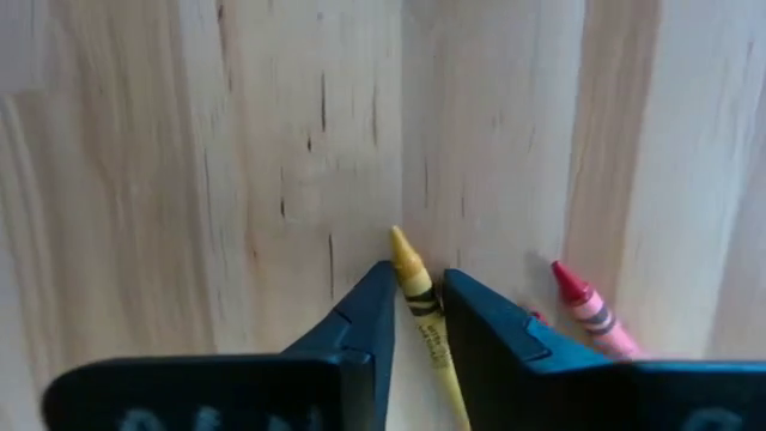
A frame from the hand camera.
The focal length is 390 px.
- If the red crayon located at (583, 303) stays put and the yellow crayon located at (421, 314) is nudged so they separate, which way is the yellow crayon located at (421, 314) nudged, right or left, as the camera sees it?
A) left
B) right
- A
- If the camera pans steadily, which direction, right or left, keeps the red crayon located at (583, 303) in view the longest?
A) right
B) left
- A
